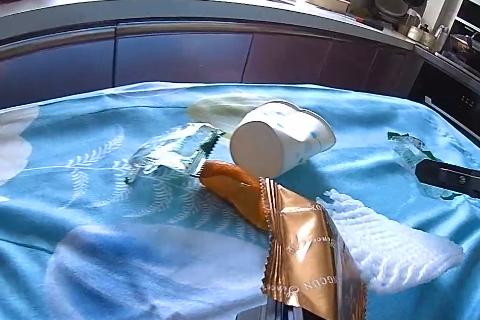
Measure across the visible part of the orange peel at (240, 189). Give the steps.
Real span ≈ 2.7 cm
Edges: (230, 204), (252, 175)
Apparent span = √((252 − 230)² + (204 − 175)²) = 36 px
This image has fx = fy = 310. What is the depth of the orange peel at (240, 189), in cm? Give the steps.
Depth = focal length × real span / apparent span = 310 × 2.7 / 36 = 23.2 cm
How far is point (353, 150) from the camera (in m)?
0.356
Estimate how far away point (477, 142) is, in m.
1.253
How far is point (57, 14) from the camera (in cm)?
33.9
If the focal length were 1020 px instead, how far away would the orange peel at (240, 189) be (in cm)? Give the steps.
Depth = focal length × real span / apparent span = 1020 × 2.7 / 36 = 76.5 cm
